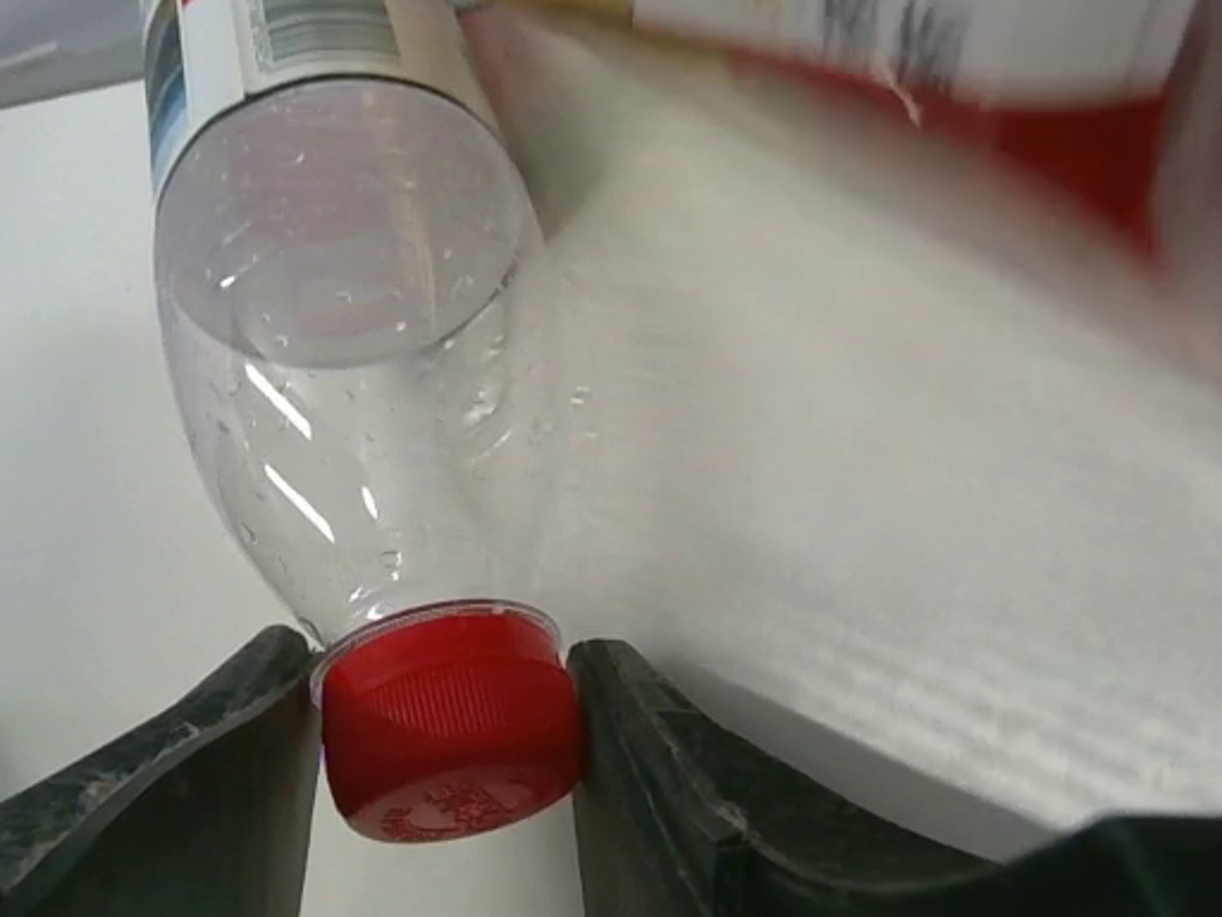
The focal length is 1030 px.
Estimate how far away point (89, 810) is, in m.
0.082
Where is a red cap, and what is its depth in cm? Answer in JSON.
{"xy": [452, 717], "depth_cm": 11.0}
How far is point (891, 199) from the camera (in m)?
0.134
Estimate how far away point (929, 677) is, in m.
0.110
